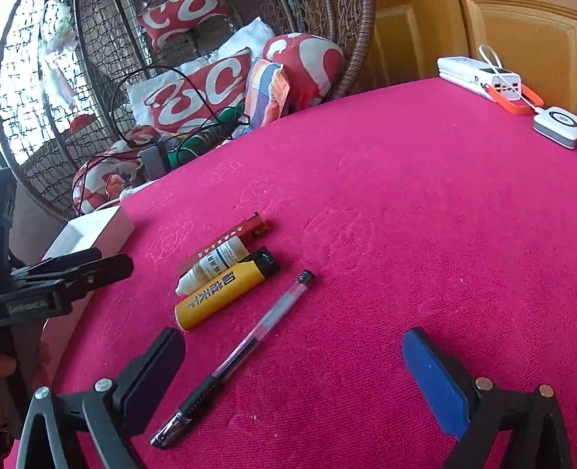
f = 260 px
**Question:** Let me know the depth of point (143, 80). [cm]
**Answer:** It's 76 cm away.

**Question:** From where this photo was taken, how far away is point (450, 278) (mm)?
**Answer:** Looks like 120 mm.

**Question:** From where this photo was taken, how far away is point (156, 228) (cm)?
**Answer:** Point (156, 228) sits about 29 cm away.

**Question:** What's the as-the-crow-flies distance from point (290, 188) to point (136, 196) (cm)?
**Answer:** I'd say 33 cm.

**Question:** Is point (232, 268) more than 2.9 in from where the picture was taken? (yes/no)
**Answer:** Yes

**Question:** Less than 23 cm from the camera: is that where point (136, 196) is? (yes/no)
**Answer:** No

